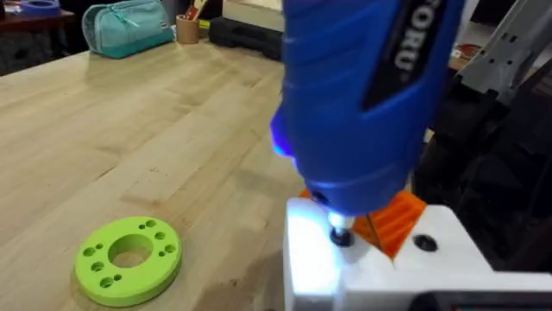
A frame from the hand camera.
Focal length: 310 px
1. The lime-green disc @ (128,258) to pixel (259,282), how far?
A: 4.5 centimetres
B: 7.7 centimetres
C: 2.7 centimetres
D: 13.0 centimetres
D
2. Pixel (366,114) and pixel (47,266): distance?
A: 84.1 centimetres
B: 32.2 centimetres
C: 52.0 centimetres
B
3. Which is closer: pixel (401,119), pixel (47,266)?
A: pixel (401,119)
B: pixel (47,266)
A
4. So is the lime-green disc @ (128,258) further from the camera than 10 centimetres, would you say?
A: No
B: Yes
B
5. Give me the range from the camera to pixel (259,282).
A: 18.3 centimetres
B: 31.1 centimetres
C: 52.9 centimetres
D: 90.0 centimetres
B
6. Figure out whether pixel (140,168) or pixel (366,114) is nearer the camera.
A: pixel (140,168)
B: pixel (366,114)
B
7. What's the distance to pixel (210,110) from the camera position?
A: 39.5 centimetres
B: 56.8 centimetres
B
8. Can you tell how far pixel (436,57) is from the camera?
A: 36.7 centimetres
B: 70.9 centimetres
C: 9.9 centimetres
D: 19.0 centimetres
C
